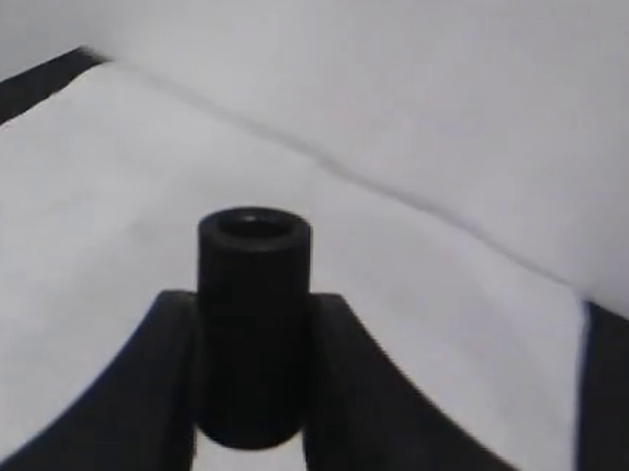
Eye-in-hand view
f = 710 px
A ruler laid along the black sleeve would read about 0.035 meters.
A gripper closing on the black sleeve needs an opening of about 0.017 meters.
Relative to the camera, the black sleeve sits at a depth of 0.099 meters.
